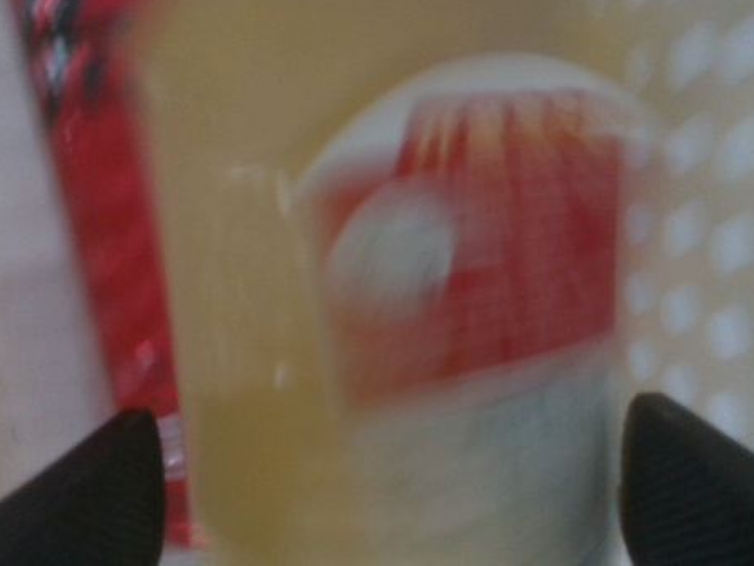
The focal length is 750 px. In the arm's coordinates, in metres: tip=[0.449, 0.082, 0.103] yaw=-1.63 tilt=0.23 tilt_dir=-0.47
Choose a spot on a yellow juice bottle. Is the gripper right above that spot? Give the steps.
Yellow juice bottle: pixel (398, 283)
Spot straight below the gripper: (357, 327)
Offset right in the image: about 0.012 m
Offset up in the image: about 0.010 m
Image right, in the arm's axes = (cos(yaw), sin(yaw)) = (cos(-1.63), sin(-1.63)) = (-0.059, -0.998)
Image up, in the arm's axes = (-sin(yaw), cos(yaw)) = (0.998, -0.059)
Move = offset right * image right + offset up * image up = 0.012 * (-0.059, -0.998) + 0.010 * (0.998, -0.059) = (0.009, -0.013) m
Target = tip + move = (0.449, 0.082) + (0.009, -0.013) = (0.458, 0.069) m
Distance to move = sqrt(0.009^2 + (-0.013)^2) = 0.016 m
Lined up (within 0.02 m)? 0.016 < 0.02, so yes
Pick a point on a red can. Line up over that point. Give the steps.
Red can: pixel (82, 183)
Spot straight below the gripper: (357, 327)
Offset right in the image: about -0.067 m
Offset up in the image: about 0.040 m
Image right, in the arm's axes = (cos(yaw), sin(yaw)) = (cos(-1.63), sin(-1.63)) = (-0.059, -0.998)
Image up, in the arm's axes = (-sin(yaw), cos(yaw)) = (0.998, -0.059)
Move = offset right * image right + offset up * image up = -0.067 * (-0.059, -0.998) + 0.040 * (0.998, -0.059) = (0.044, 0.065) m
Target = tip + move = (0.449, 0.082) + (0.044, 0.065) = (0.493, 0.147) m
Distance to move = sqrt(0.044^2 + 0.065^2) = 0.078 m
Lined up before moving (within 0.02 m)? 0.078 >= 0.02, so no
